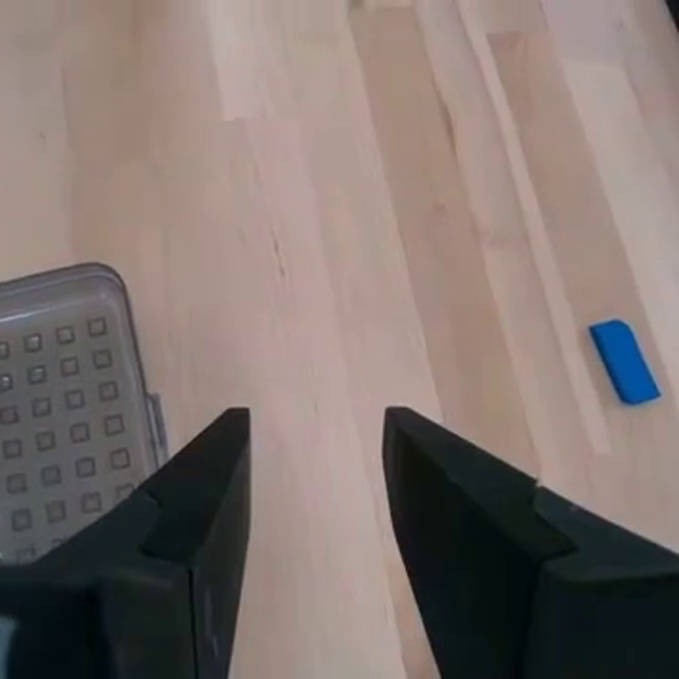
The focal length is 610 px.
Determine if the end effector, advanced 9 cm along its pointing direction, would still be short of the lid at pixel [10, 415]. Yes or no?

yes

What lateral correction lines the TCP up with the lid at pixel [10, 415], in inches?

left 5.3 in

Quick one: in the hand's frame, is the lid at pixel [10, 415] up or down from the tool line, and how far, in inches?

down 3.4 in

